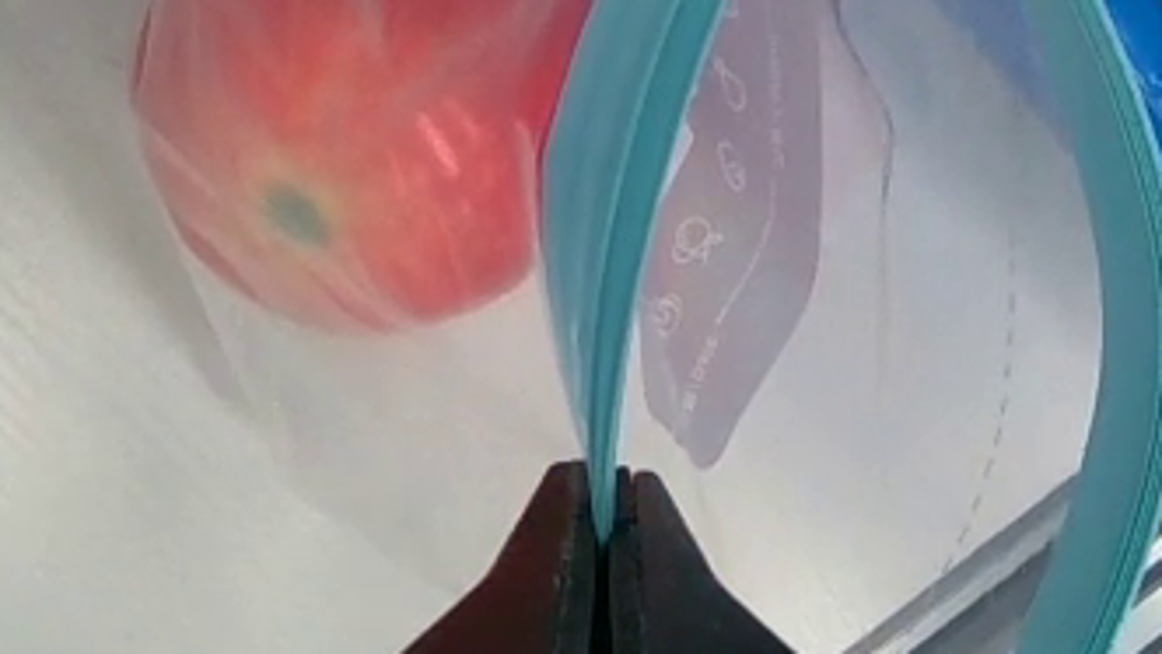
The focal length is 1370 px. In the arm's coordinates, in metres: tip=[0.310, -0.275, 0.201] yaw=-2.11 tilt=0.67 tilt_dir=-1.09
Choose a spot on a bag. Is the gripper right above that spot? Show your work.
Bag: at (600, 117)
Where the gripper would land: (410, 278)
Gap right in the picture ≈ -0.005 m (measured in the arm's xy plane; from this camera angle, the point appears right of the landing spot)
Gap up in the picture ≈ 0.043 m
Picture right, in the arm's axes = (cos(yaw), sin(yaw)) = (cos(-2.11), sin(-2.11)) = (-0.513, -0.858)
Picture up, in the arm's axes = (-sin(yaw), cos(yaw)) = (0.858, -0.513)
Move = gap right × picture right + gap up × picture up = -0.005 × (-0.513, -0.858) + 0.043 × (0.858, -0.513) = (0.039, -0.018) m
Goal = tip + move = (0.310, -0.275) + (0.039, -0.018) = (0.349, -0.293) m
Distance to move = √(0.039² + (-0.018)²) = 0.043 m
Lined up (within 0.02 m)? 0.043 ≥ 0.02, so no
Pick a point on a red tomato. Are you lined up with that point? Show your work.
Red tomato: at (358, 43)
Where the gripper would land: (410, 278)
Gap right in the picture ≈ -0.007 m
Gap up in the picture ≈ 0.040 m
Picture right, in the arm's axes = (cos(yaw), sin(yaw)) = (cos(-2.11), sin(-2.11)) = (-0.513, -0.858)
Picture up, in the arm's axes = (-sin(yaw), cos(yaw)) = (0.858, -0.513)
Move = gap right × picture right + gap up × picture up = -0.007 × (-0.513, -0.858) + 0.040 × (0.858, -0.513) = (0.038, -0.015) m
Goal = tip + move = (0.310, -0.275) + (0.038, -0.015) = (0.348, -0.290) m
Distance to move = √(0.038² + (-0.015)²) = 0.041 m
Lined up (within 0.02 m)? 0.041 ≥ 0.02, so no
